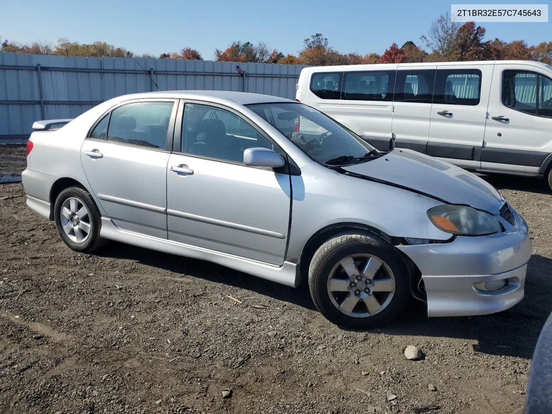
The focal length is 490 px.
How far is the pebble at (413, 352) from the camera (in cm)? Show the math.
Edges: (403, 353), (422, 353)
Real span ~ 12.0 cm
Apparent span = 422 - 403 = 19 px
Depth = focal length * real span / apparent span = 490 * 12.0 / 19 = 309.5 cm
